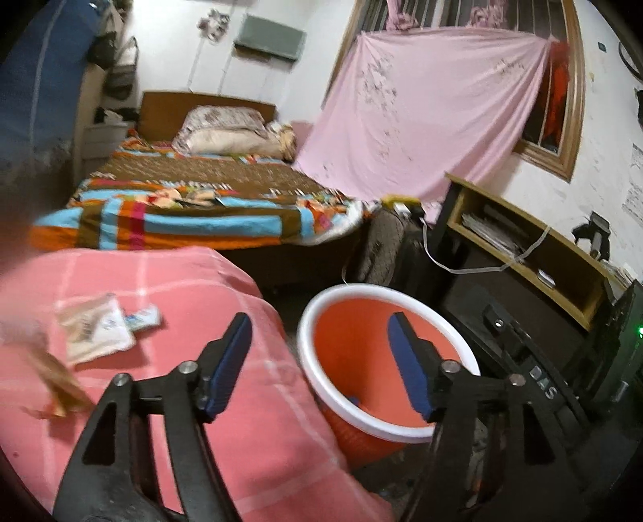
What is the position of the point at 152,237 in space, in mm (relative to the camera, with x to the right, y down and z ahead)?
(-419, -48, 530)

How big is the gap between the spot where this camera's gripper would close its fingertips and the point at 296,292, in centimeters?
85.5

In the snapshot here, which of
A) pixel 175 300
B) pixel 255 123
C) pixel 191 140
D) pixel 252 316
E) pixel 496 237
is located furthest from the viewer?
pixel 255 123

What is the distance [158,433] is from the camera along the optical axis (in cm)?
10.5

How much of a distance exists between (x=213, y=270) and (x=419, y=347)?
0.26 m

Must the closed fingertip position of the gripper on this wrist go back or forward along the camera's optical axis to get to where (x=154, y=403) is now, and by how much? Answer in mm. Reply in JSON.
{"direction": "back", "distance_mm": 72}

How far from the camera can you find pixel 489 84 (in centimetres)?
71.2

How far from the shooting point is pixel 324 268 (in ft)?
2.93

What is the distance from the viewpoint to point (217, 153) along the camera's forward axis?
1693 mm

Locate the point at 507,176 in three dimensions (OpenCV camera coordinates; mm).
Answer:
(775, -325, 743)

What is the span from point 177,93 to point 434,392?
8.717 feet

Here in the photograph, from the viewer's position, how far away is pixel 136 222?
498 mm

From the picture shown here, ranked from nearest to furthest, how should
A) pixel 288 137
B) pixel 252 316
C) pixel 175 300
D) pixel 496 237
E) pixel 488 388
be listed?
pixel 488 388 < pixel 175 300 < pixel 252 316 < pixel 496 237 < pixel 288 137

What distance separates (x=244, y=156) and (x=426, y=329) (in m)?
1.89

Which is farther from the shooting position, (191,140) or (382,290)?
(191,140)

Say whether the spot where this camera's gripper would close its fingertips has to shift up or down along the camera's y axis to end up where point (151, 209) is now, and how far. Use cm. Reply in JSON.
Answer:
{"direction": "up", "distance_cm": 15.9}

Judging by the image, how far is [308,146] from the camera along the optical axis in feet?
5.69

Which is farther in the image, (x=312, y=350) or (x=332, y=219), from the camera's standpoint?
(x=332, y=219)

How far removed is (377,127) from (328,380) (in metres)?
1.44

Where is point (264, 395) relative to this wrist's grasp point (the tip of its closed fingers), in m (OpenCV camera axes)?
(-0.040, 0.073, 0.035)

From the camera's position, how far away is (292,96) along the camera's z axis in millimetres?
2151

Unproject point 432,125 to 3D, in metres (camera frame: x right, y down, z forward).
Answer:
(0.573, -0.650, 1.009)

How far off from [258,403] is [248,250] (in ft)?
1.89

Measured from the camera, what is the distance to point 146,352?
0.16 metres

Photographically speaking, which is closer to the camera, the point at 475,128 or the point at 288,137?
the point at 475,128

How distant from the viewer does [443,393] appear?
0.06 meters

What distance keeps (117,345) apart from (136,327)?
0.03 meters
